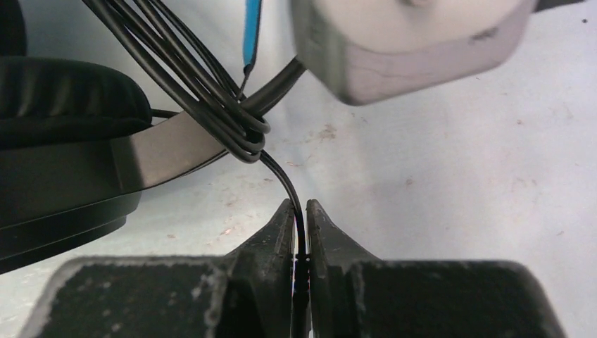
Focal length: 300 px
Query: Check the distance from my fingertips to the earcup seen at (71, 101). No need to be exact.
Result: 4 inches, roughly.
